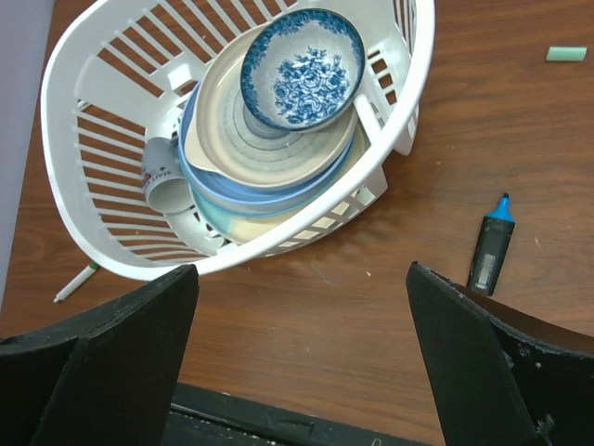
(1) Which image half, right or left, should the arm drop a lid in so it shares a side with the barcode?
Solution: right
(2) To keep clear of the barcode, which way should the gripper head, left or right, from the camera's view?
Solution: left
